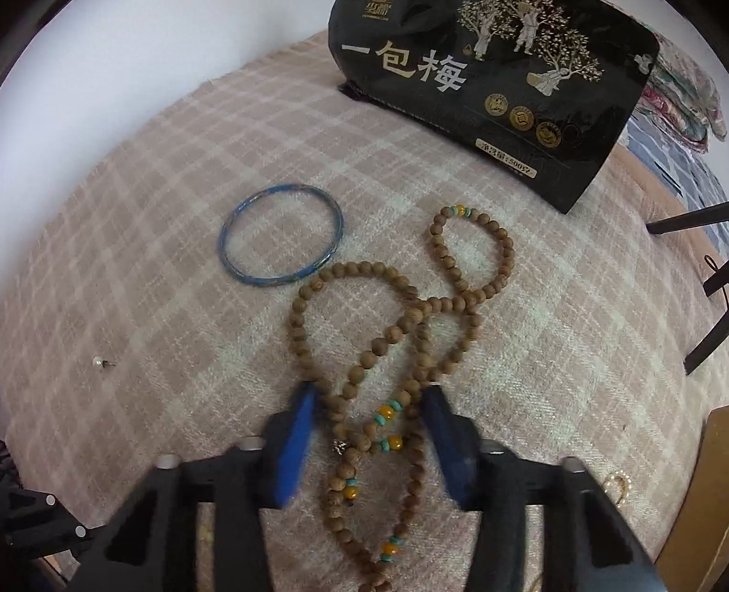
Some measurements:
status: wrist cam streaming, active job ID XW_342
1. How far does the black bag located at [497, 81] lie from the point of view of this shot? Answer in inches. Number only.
5.2
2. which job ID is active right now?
The active job ID is XW_342.
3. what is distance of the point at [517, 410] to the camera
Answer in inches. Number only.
4.3
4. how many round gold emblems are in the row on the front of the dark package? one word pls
Three
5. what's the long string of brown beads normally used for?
It's normally worn as jewelry or used as prayer beads.
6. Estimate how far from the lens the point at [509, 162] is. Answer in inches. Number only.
6.5
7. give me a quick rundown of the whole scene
A beaded strand lies looped on a beige checked cloth, with a blue ring beside it and a black package with Chinese text behind. A small pearl-topped stud is off to the left, and there's folded patterned fabric at the top right. The gripper's dark fingers reach in from the bottom.
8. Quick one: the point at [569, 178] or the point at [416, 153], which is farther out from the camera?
point at [416, 153]
